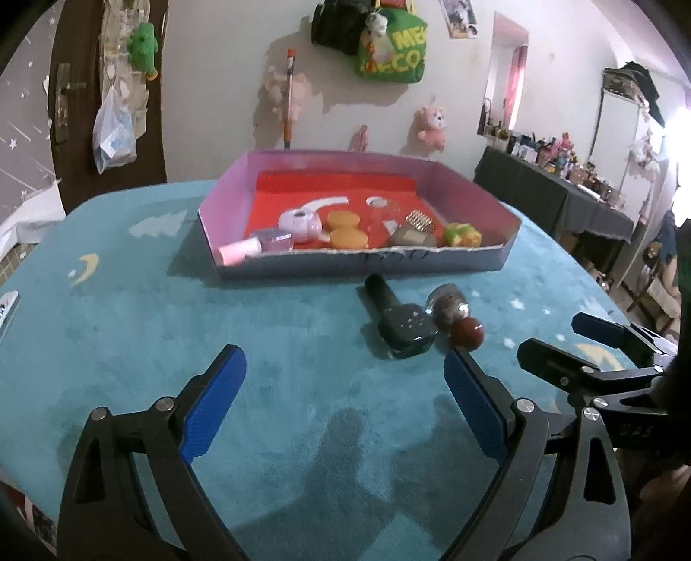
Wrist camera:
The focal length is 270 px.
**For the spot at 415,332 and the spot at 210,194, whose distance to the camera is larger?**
spot at 210,194

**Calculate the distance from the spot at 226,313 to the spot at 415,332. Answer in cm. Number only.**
14.1

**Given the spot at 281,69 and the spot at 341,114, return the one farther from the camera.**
spot at 341,114

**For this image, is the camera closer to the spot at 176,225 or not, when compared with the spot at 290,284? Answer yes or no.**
no

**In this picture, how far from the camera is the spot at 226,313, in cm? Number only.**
19.2

